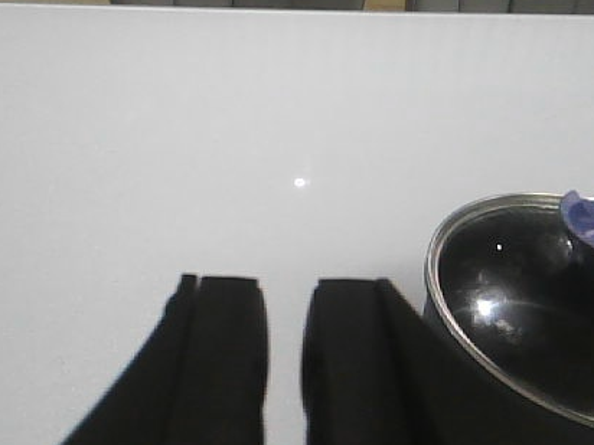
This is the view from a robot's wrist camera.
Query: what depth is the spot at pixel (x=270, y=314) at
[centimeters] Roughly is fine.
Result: It's about 47 cm away.
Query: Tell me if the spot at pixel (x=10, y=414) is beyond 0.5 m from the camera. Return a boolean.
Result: false
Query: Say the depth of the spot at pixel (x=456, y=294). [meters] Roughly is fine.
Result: 0.37 m or so.
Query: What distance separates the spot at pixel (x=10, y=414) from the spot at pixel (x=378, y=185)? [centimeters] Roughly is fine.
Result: About 32 cm, straight-line.
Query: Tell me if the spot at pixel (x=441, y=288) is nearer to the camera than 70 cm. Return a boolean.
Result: true
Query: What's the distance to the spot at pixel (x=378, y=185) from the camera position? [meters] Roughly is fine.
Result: Depth: 0.59 m.
